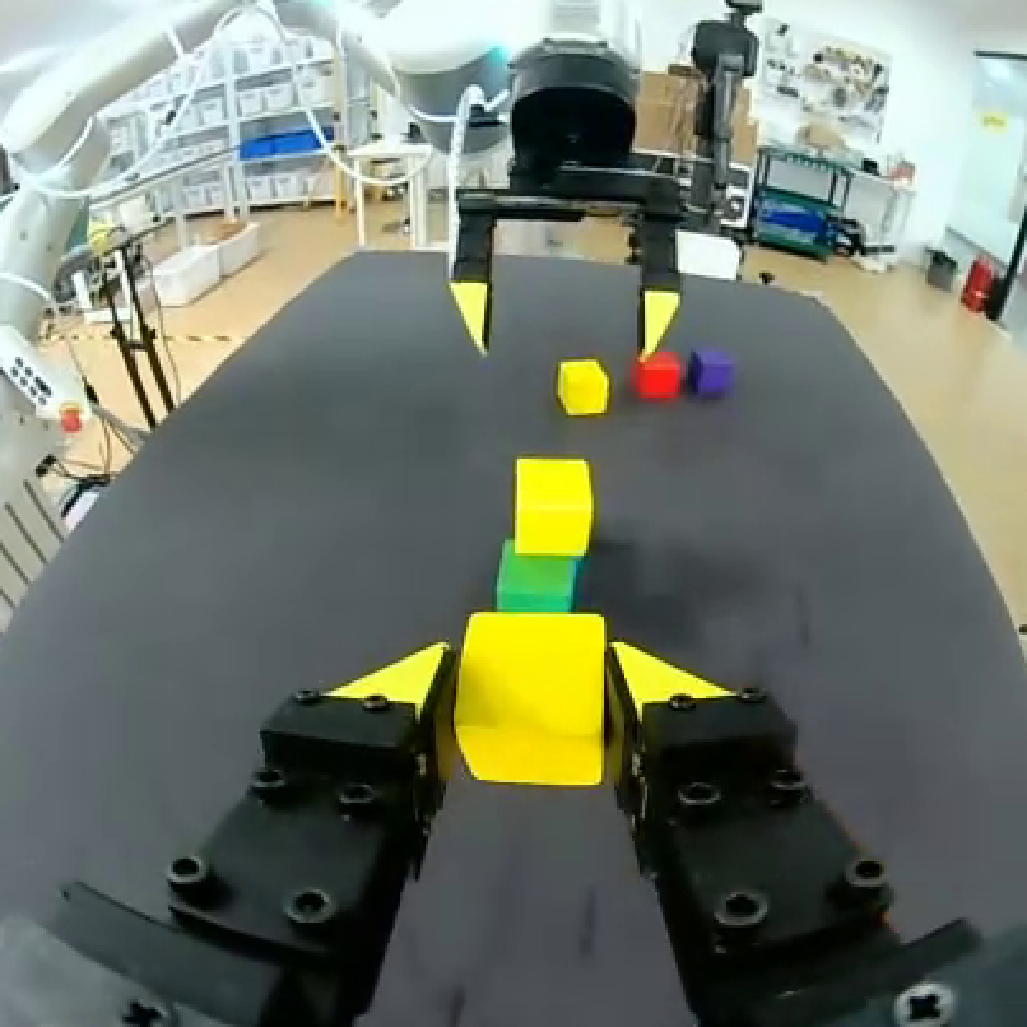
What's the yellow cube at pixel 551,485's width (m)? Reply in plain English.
The width of the yellow cube at pixel 551,485 is 0.031 metres.

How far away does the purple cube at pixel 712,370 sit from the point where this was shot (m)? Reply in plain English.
From where the picture was taken, the purple cube at pixel 712,370 is about 0.441 metres away.

